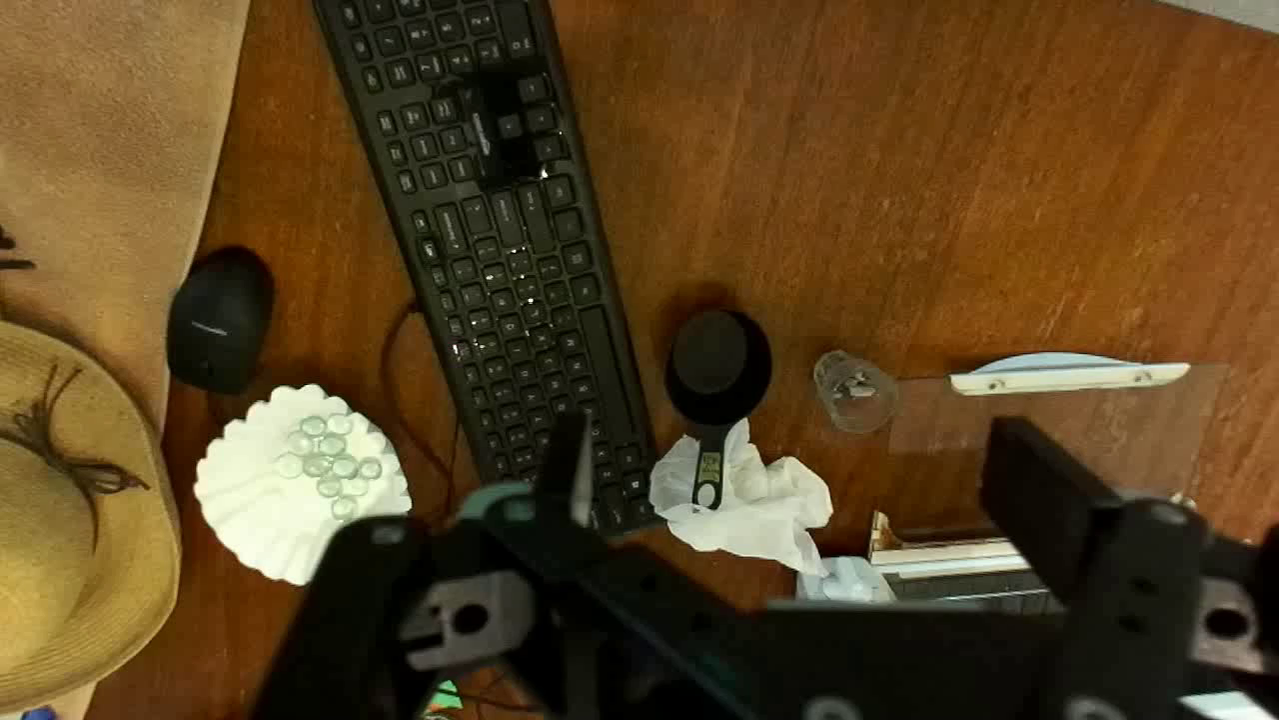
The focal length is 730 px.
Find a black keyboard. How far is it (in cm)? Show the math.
Position in the image: (501, 250)
Edges: (414, 286), (600, 221)
Apparent span = sqrt((600 - 414)^2 + (286 - 221)^2) = 197 px
Real span: about 13.5 cm
Distance from the camera = focal length * real span / apparent span = 730 * 13.5 / 197 = 50.0 cm
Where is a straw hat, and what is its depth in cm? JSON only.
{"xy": [69, 521], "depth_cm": 50.8}
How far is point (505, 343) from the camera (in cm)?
52.6
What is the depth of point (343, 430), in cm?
55.1
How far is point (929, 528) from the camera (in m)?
0.65
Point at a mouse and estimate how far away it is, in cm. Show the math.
Position in the image: (220, 321)
Edges: (201, 389), (238, 246)
Apparent span = sqrt((238 - 201)^2 + (389 - 246)^2) = 148 px
Real span: about 10.5 cm
Distance from the camera = focal length * real span / apparent span = 730 * 10.5 / 148 = 51.8 cm
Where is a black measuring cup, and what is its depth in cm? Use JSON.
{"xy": [717, 366], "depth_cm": 56.7}
